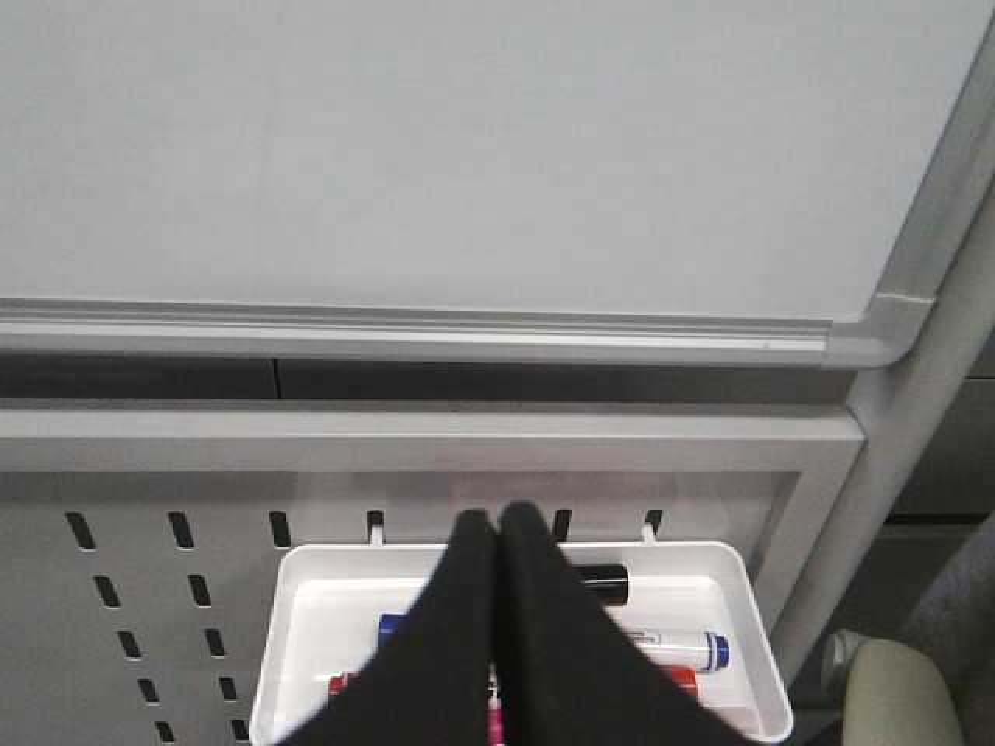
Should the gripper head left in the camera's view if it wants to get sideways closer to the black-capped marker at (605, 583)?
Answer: No
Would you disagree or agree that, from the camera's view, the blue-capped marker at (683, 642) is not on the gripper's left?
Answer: Agree
